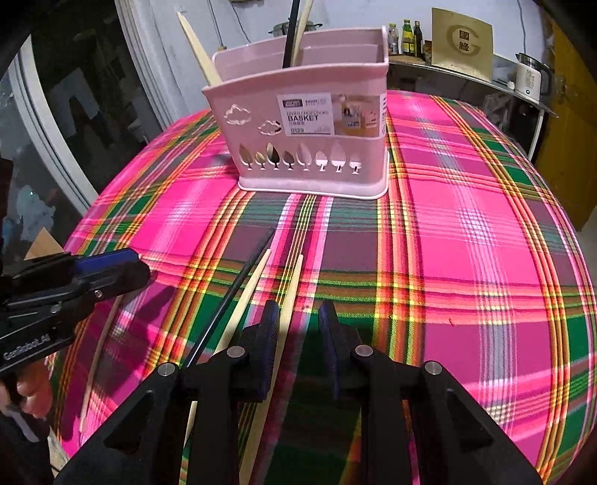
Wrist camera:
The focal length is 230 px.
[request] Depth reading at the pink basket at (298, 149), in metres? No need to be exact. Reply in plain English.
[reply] 0.17 m or so.
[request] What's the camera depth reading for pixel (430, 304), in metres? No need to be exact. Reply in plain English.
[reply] Close to 0.12 m.
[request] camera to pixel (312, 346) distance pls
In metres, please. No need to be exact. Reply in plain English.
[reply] Depth: 0.12 m.
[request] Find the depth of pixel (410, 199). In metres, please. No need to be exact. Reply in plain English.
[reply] Around 0.17 m.
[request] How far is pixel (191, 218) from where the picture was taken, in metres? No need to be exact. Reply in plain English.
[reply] 0.21 m or so.
